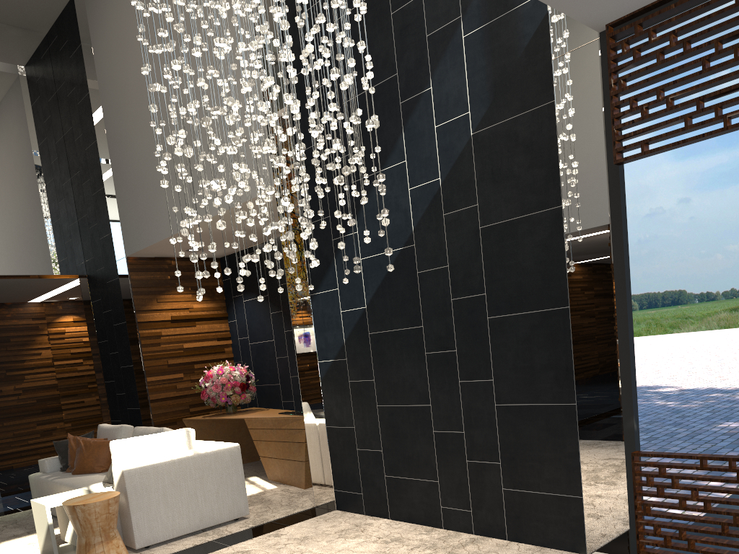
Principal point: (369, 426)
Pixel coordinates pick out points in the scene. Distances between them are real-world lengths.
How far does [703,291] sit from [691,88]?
35.8 inches

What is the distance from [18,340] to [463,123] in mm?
9522

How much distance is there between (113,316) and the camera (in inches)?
323

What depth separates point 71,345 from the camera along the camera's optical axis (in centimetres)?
1126

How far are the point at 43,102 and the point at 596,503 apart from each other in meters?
8.68

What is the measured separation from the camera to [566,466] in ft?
12.2

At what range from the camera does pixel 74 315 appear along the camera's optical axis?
1131 cm

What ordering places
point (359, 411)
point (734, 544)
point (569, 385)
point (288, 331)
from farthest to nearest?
1. point (288, 331)
2. point (359, 411)
3. point (569, 385)
4. point (734, 544)

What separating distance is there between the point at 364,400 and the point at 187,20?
13.3 feet

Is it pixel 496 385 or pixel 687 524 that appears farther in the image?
pixel 496 385

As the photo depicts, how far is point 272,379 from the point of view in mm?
8068

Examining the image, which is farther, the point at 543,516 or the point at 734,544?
the point at 543,516

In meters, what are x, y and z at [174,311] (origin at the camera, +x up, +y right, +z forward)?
(1.49, -2.53, 8.07)

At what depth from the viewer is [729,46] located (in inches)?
105

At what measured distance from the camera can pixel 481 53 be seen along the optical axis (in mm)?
3666

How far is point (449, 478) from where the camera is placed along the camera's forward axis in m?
4.41

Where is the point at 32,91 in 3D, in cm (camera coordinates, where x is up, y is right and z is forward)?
(438, -440, 814)

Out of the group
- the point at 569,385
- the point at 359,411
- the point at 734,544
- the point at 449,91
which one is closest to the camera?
the point at 734,544

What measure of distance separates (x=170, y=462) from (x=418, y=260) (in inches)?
98.2

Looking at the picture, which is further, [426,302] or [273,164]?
[426,302]

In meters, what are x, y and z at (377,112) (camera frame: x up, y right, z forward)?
(2.18, 0.05, 4.33)

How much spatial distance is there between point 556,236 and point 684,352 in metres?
0.96

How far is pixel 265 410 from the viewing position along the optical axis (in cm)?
764
